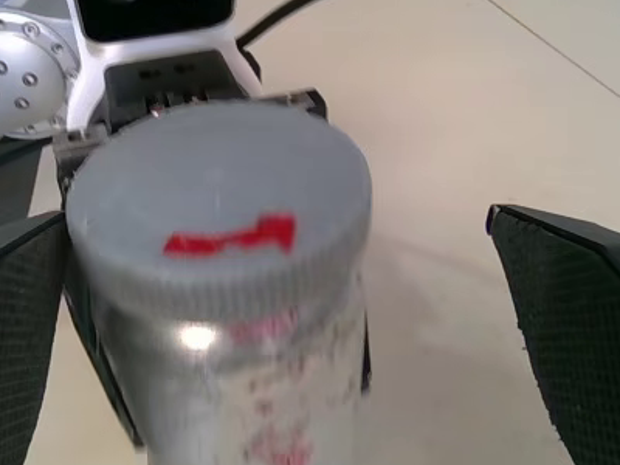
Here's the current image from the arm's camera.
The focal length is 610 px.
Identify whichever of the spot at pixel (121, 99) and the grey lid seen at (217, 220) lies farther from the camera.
spot at pixel (121, 99)
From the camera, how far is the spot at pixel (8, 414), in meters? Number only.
0.071
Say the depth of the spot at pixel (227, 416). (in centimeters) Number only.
8.8
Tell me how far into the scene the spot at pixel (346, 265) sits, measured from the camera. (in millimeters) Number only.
86
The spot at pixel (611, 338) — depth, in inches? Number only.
3.0
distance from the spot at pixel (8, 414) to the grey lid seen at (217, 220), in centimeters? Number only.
3.5
